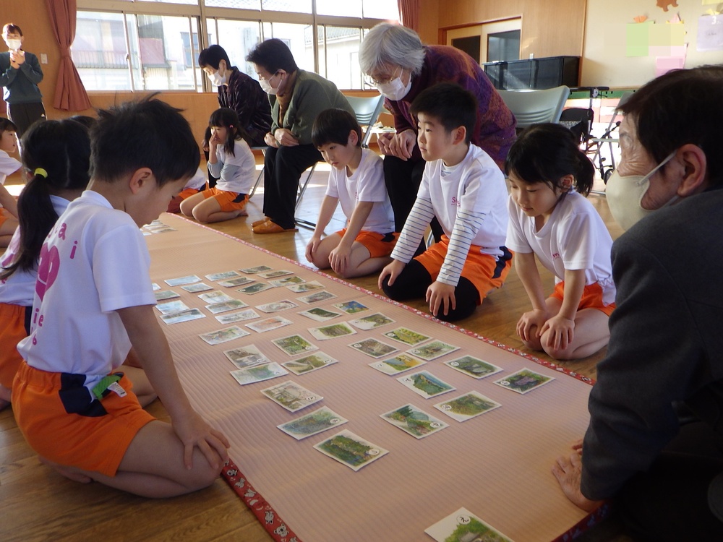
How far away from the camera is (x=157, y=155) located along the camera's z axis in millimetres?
1077

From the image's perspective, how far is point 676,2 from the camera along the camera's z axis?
7.14m

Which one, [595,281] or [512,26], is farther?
[512,26]

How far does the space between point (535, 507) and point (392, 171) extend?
1.82 meters

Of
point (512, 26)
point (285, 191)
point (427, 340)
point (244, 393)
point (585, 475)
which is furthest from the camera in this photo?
point (512, 26)

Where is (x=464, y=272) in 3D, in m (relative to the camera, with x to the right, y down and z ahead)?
(0.39, 0.00, 2.12)

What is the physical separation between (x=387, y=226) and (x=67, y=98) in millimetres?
6313

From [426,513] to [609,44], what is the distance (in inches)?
339

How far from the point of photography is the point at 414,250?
2.26 meters

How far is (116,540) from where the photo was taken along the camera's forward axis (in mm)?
1014

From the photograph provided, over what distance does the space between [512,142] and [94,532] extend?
7.38 ft

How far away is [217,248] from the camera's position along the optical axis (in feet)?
10.3

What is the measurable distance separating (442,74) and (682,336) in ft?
6.31

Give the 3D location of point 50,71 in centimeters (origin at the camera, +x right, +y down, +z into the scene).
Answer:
(-408, -261, 726)

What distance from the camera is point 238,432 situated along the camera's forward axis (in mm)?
1328

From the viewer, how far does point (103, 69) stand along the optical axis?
7742 mm

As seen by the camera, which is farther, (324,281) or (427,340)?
(324,281)

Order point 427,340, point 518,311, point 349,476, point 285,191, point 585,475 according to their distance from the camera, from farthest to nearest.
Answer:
point 285,191
point 518,311
point 427,340
point 349,476
point 585,475

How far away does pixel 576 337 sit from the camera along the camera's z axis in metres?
1.66

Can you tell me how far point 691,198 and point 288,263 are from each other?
218 cm

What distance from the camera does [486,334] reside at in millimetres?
1919

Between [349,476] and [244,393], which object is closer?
[349,476]

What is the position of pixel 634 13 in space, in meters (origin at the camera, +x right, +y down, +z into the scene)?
(3.75, -3.55, 7.62)
